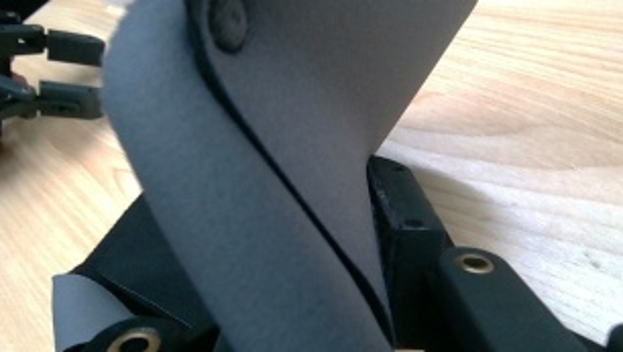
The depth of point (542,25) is 230 mm.
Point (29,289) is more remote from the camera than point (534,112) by 45 mm.
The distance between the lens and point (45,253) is 260 mm.
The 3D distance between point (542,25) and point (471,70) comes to 45 mm.
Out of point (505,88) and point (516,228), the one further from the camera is point (505,88).
